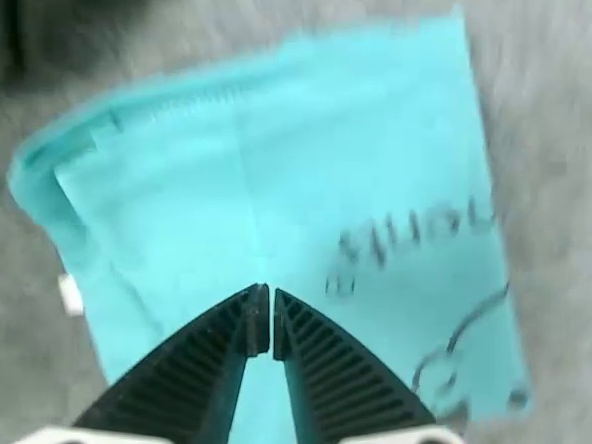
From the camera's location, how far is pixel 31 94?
16.2 cm

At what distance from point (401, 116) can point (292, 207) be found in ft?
0.173

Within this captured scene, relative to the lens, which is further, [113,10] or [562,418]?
[562,418]

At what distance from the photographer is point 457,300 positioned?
18.9 cm

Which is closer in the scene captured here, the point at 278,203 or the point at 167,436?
the point at 167,436

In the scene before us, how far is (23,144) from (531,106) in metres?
0.191

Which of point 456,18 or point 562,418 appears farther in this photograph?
point 562,418

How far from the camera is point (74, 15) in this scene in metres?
0.156

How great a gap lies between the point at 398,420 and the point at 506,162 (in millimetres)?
131

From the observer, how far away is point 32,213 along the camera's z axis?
17.3cm

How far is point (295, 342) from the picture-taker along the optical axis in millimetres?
108

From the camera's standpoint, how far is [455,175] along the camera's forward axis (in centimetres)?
17.5

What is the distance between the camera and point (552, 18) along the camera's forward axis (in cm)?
16.6

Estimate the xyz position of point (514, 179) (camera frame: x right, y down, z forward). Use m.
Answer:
(0.088, -0.017, 0.182)

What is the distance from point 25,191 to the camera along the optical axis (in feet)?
0.556

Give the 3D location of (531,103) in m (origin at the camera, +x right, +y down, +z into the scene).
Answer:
(0.091, -0.046, 0.174)

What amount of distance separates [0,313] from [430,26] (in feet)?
0.659

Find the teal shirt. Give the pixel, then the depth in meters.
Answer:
[302, 176], 0.165 meters
